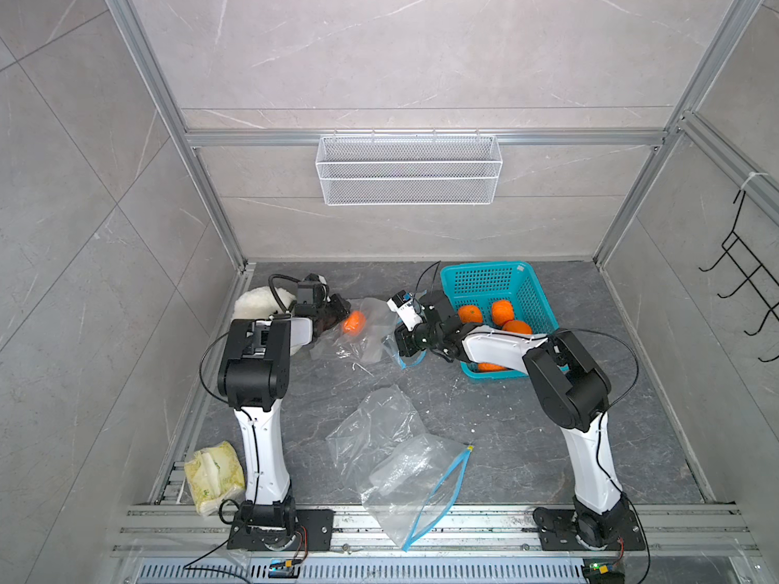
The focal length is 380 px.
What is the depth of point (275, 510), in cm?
64.2
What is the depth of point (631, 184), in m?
1.06
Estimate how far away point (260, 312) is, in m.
0.86
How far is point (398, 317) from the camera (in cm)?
89.8
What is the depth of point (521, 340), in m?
0.63
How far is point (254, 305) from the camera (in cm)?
85.7
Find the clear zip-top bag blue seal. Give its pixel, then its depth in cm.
(403, 475), 77.0 cm
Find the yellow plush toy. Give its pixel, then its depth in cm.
(215, 473), 79.1 cm
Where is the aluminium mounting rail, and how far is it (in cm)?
(152, 530), 76.4 cm
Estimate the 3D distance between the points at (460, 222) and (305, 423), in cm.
71.5
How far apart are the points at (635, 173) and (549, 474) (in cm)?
81.4
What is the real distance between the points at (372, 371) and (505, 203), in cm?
60.8
